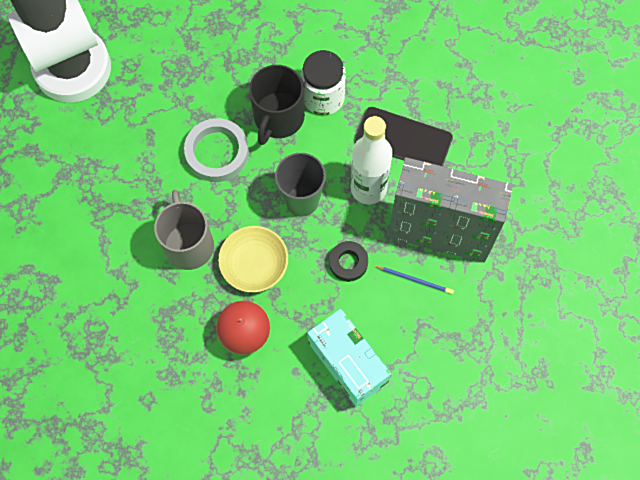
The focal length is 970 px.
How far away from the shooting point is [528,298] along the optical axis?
1.53 m

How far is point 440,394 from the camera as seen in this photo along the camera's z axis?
1480 mm

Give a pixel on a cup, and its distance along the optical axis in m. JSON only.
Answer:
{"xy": [300, 182], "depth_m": 1.577}

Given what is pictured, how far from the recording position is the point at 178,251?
1460 millimetres

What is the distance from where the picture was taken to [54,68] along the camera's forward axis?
5.227 feet

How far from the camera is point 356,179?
1509 mm

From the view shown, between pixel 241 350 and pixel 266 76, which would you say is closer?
pixel 241 350

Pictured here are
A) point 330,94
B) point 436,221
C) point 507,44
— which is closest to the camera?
point 436,221

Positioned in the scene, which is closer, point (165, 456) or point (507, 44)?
point (165, 456)

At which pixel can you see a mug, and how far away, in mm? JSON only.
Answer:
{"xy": [277, 96], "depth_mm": 1644}

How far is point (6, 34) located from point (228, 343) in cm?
70.3

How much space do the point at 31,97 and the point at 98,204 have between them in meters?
0.23

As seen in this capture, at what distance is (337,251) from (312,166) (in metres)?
0.14

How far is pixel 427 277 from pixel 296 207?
237 millimetres

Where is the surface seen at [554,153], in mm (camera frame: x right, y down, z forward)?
(390, -144, 1609)

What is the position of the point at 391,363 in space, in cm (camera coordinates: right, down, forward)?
(11.1, 19.1, 149.6)

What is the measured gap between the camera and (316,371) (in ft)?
4.90

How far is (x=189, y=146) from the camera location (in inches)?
62.73

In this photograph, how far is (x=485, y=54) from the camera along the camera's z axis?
1.67 meters
